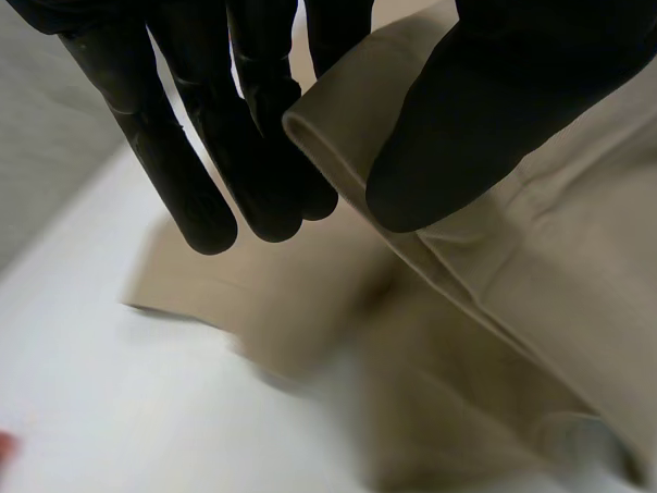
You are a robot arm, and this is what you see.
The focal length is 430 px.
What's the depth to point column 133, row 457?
0.272 meters
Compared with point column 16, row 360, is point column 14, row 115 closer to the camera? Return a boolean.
false
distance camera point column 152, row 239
0.441 meters
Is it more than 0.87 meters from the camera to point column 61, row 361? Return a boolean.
false
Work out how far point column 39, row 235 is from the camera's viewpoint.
0.656 meters
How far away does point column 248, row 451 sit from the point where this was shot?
0.238 meters
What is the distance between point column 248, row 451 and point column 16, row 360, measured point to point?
0.341 meters
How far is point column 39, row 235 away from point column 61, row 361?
0.362 meters
